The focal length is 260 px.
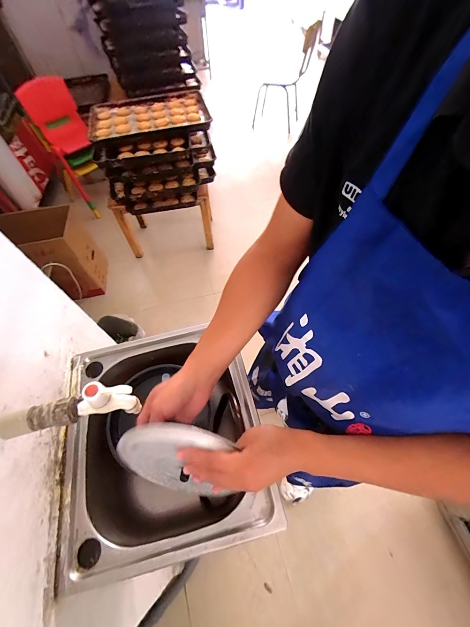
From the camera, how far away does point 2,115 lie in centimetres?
157.9

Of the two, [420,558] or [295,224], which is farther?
[420,558]

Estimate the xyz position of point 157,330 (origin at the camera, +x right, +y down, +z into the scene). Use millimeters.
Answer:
(-456, 101, 1564)

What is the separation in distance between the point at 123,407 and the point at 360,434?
1.105 ft

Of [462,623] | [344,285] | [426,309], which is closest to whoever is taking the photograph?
[426,309]

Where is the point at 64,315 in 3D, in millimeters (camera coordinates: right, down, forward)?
(-402, 5, 624)

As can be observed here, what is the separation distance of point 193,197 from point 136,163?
0.31m

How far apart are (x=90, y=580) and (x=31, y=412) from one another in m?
0.30

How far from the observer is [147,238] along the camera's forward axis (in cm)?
199.6

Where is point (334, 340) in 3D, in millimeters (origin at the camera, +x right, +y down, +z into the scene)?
(130, 35, 346)

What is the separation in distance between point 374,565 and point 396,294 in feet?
4.29

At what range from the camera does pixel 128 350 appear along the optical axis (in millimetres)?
622

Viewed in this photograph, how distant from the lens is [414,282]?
227 millimetres

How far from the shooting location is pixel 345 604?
0.97 metres

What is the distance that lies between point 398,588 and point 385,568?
8.0 cm

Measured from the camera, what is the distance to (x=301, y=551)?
1032 mm

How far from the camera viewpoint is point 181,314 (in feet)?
5.35

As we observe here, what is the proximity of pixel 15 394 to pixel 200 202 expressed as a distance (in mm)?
1309

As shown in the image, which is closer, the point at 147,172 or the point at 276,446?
the point at 276,446

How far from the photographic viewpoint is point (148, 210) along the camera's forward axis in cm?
143.6

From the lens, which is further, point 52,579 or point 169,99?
point 169,99

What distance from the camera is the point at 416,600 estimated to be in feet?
3.29

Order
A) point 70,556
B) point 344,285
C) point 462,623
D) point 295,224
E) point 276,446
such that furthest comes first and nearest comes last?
1. point 462,623
2. point 70,556
3. point 295,224
4. point 276,446
5. point 344,285
